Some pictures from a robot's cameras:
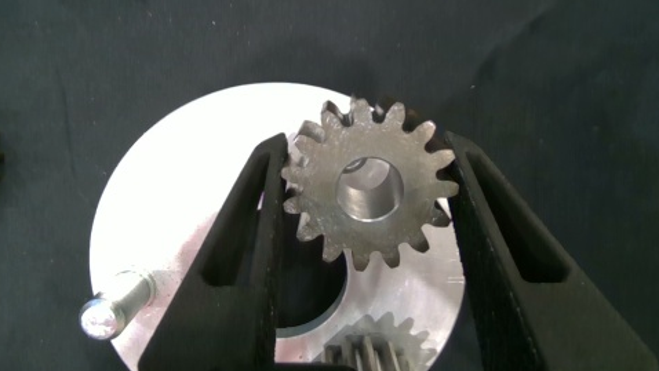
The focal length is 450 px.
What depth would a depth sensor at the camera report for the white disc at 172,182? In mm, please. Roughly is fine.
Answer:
Roughly 159 mm from the viewpoint.
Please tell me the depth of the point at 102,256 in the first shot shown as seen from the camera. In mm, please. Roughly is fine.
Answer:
Close to 163 mm.
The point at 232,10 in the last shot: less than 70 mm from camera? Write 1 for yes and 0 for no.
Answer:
0
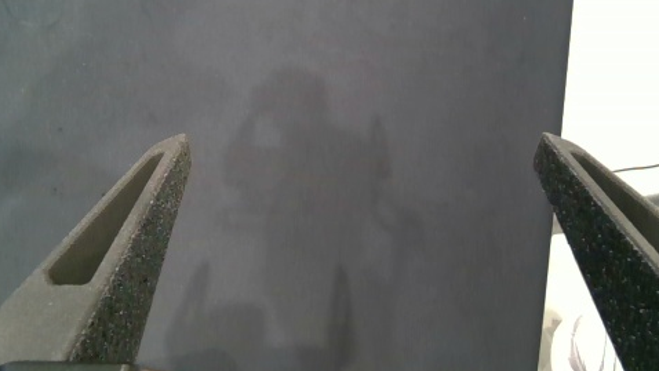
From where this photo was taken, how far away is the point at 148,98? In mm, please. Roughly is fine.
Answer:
The camera is 343 mm from the point at 148,98.
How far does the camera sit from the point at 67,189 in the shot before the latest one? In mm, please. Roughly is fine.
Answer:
166 mm.
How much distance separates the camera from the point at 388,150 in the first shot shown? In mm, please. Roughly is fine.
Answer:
The point at 388,150 in the first shot shown sits about 102 mm away.
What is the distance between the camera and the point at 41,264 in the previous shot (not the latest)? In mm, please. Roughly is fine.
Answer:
It's roughly 171 mm from the lens.
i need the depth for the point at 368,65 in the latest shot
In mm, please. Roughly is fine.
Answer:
Around 391 mm.
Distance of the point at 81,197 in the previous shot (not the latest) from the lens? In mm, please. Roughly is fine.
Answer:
167 mm, roughly.
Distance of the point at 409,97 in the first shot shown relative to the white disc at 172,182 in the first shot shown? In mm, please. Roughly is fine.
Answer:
Somewhere around 90 mm.
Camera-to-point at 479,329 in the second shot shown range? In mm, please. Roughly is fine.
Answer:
It's roughly 365 mm from the lens.
